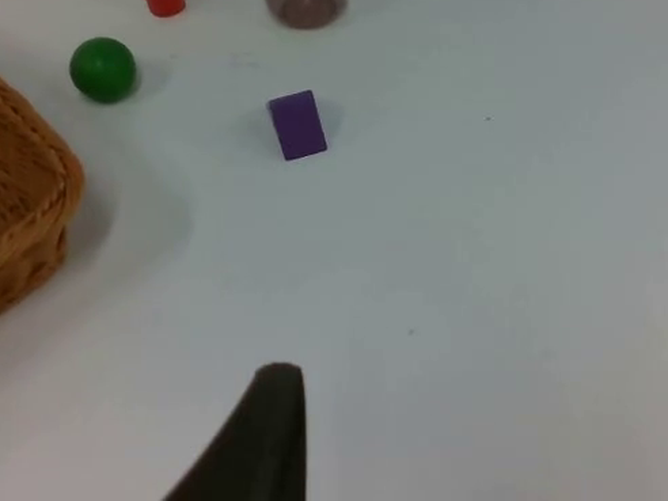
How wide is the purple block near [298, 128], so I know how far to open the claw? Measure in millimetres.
approximately 29 millimetres
